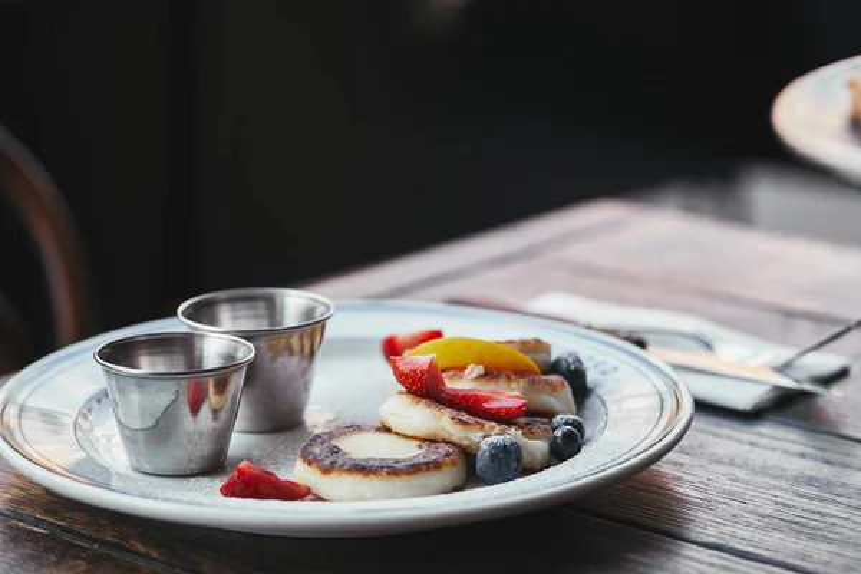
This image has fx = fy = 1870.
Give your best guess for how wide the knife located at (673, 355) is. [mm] 16 millimetres.
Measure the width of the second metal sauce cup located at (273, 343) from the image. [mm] 60 millimetres.
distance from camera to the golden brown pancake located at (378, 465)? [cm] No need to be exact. 68 centimetres.
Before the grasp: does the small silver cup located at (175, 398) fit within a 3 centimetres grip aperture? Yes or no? No.
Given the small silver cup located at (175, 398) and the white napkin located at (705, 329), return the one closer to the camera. The small silver cup.
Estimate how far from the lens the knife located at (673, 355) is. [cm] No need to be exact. 87 centimetres.
